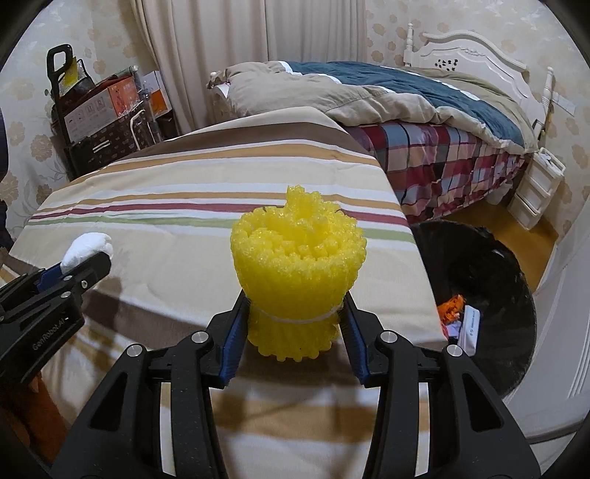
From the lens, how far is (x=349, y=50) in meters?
1.644

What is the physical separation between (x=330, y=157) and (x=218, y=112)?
151.1cm

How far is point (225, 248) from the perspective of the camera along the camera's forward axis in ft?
0.603

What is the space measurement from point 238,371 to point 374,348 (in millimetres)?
87

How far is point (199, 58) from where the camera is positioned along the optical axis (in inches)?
49.14

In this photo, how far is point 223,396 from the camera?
0.105 metres

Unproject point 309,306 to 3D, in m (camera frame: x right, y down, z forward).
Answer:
(0.005, 0.025, 0.082)

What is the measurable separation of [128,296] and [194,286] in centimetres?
6.6

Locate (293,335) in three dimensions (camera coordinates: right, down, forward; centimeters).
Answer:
(-0.1, 4.3, 9.5)

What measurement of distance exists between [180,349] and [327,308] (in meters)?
0.058

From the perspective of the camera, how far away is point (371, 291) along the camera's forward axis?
0.149m

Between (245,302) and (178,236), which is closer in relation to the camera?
(245,302)

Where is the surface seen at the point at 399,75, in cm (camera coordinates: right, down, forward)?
(65.0, -101.6, 104.1)

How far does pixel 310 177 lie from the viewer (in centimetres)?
24.5

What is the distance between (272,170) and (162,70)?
1.782 meters

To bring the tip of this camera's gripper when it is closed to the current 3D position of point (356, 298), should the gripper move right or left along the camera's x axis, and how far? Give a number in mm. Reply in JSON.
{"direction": "right", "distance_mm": 40}

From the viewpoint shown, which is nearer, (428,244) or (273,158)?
(273,158)

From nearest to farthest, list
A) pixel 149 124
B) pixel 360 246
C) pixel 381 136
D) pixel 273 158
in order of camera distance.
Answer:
pixel 360 246 → pixel 273 158 → pixel 381 136 → pixel 149 124

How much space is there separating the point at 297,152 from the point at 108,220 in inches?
10.45

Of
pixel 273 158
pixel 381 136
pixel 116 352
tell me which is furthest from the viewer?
pixel 381 136

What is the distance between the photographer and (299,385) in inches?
4.34

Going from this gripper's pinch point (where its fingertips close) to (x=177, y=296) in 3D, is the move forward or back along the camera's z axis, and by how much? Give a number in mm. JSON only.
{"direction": "forward", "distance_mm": 24}

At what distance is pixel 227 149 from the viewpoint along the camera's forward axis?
0.299 m

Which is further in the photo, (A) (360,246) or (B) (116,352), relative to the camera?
(B) (116,352)

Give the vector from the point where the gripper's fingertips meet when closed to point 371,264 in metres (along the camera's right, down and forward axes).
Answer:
(0.056, -0.016, 0.036)

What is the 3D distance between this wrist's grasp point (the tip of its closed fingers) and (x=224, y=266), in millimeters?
72

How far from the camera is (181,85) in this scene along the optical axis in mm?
1335
